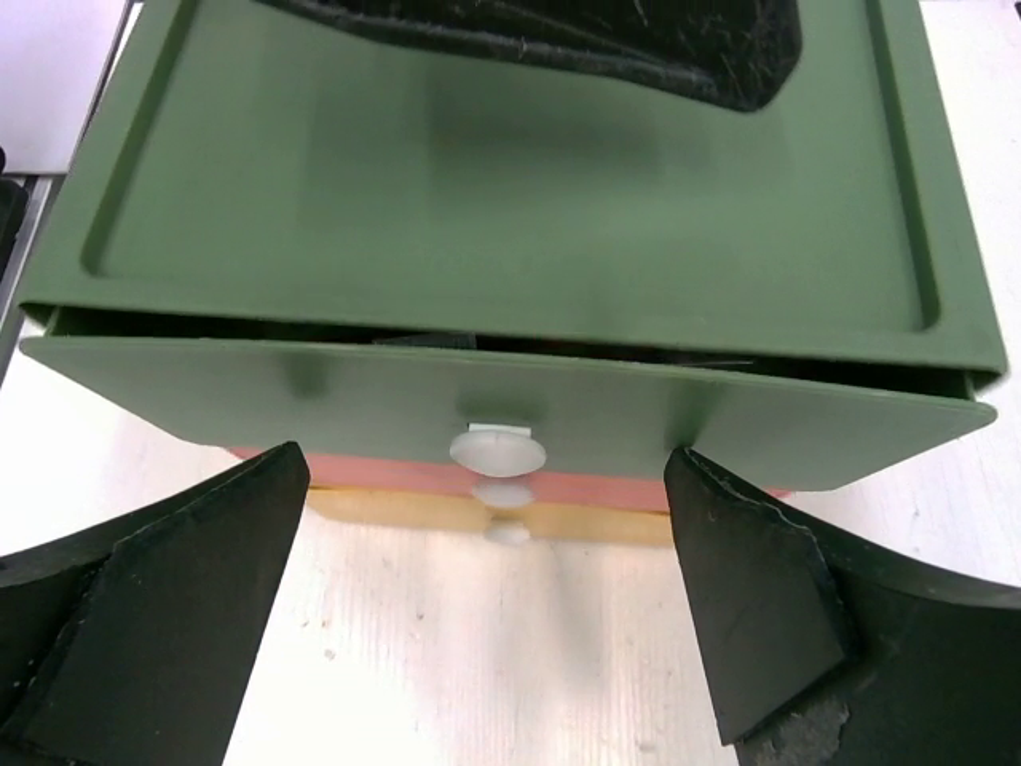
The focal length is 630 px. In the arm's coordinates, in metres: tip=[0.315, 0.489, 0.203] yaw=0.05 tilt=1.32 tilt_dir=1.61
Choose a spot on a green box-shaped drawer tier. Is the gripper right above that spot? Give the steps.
Green box-shaped drawer tier: at (303, 206)
Where the gripper would land: (484, 461)
Gap right in the picture ≈ -0.037 m
Gap up in the picture ≈ 0.039 m
Picture right, in the arm's axes = (cos(yaw), sin(yaw)) = (cos(0.05), sin(0.05)) = (0.999, 0.050)
Picture up, in the arm's axes = (-sin(yaw), cos(yaw)) = (-0.050, 0.999)
Move = gap right × picture right + gap up × picture up = -0.037 × (0.999, 0.050) + 0.039 × (-0.050, 0.999) = (-0.039, 0.037) m
Goal = tip + move = (0.315, 0.489) + (-0.039, 0.037) = (0.276, 0.526) m
Distance to move = √((-0.039)² + 0.037²) = 0.054 m
Lined up (within 0.02 m)? 0.054 ≥ 0.02, so no
